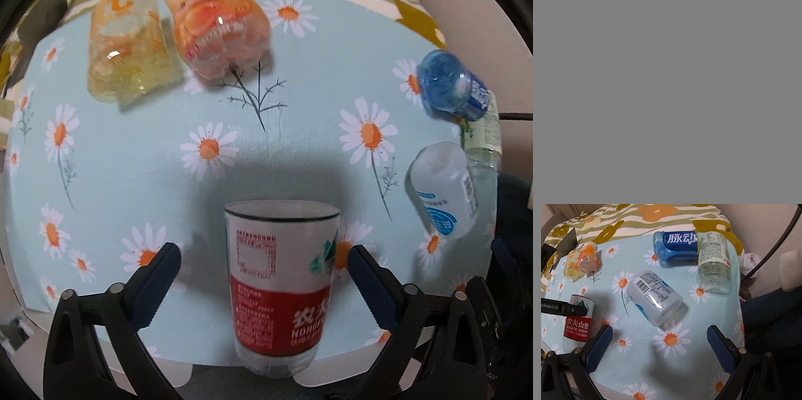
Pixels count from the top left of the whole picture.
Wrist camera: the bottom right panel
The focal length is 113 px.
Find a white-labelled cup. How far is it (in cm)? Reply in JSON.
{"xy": [655, 298], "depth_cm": 15.0}
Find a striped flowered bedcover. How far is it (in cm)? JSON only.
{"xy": [658, 211], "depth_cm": 65.0}
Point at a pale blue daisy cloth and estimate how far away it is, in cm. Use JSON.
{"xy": [677, 371], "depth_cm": 15.5}
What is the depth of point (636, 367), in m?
0.169
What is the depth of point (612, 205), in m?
0.912
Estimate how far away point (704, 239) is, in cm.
18.2
